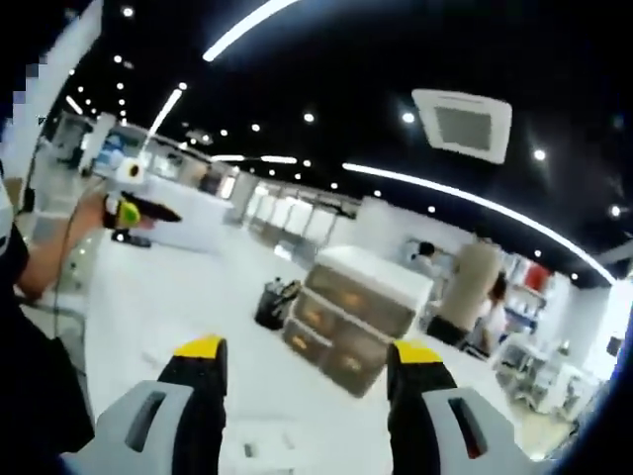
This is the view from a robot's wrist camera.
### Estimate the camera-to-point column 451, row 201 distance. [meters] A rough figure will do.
3.7

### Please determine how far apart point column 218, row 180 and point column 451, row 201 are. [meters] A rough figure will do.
5.8

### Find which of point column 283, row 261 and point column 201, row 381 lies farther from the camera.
point column 283, row 261

